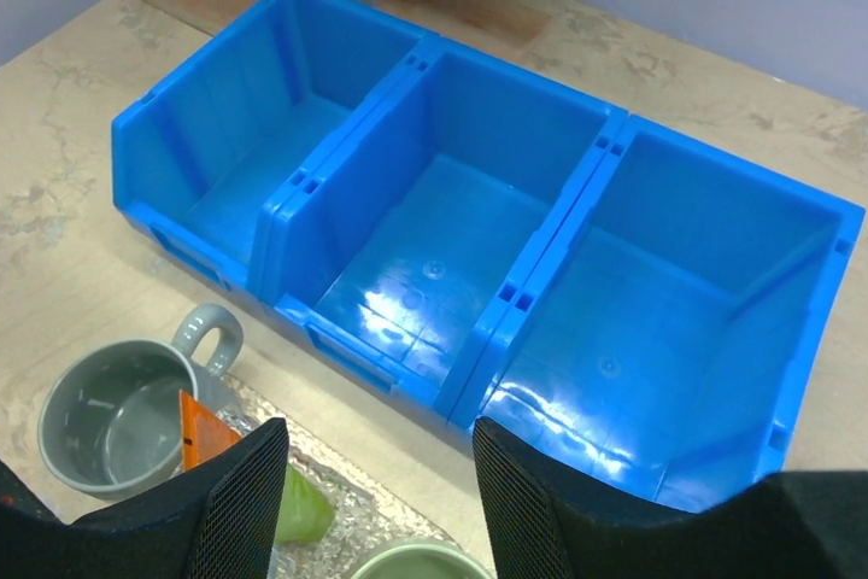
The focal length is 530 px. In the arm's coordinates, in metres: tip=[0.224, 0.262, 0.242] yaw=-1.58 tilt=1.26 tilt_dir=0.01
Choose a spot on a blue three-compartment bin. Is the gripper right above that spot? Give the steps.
Blue three-compartment bin: pixel (547, 268)
Going straight down, the gripper lands at: (401, 523)
Error right in the picture ≈ 0.091 m
Error up in the picture ≈ 0.122 m
Picture right, in the arm's axes = (cos(yaw), sin(yaw)) = (cos(-1.58), sin(-1.58)) = (-0.009, -1.000)
Picture up, in the arm's axes = (-sin(yaw), cos(yaw)) = (1.000, -0.009)
Move = error right · picture right + error up · picture up = 0.091 · (-0.009, -1.000) + 0.122 · (1.000, -0.009) = (0.121, -0.092) m
Goal = tip + move = (0.224, 0.262) + (0.121, -0.092) = (0.345, 0.170) m
Length of the move = √(0.121² + (-0.092)²) = 0.152 m
Lined up (within 0.02 m)? 0.152 ≥ 0.02, so no
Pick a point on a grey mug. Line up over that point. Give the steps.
Grey mug: pixel (111, 409)
Going straight down, the gripper lands at: (401, 523)
Error right in the picture ≈ -0.200 m
Error up in the picture ≈ 0.072 m
Picture right, in the arm's axes = (cos(yaw), sin(yaw)) = (cos(-1.58), sin(-1.58)) = (-0.009, -1.000)
Picture up, in the arm's axes = (-sin(yaw), cos(yaw)) = (1.000, -0.009)
Move = error right · picture right + error up · picture up = -0.200 · (-0.009, -1.000) + 0.072 · (1.000, -0.009) = (0.074, 0.199) m
Goal = tip + move = (0.224, 0.262) + (0.074, 0.199) = (0.298, 0.461) m
Length of the move = √(0.074² + 0.199²) = 0.212 m
Already lined up (within 0.02 m)? 0.212 ≥ 0.02, so no
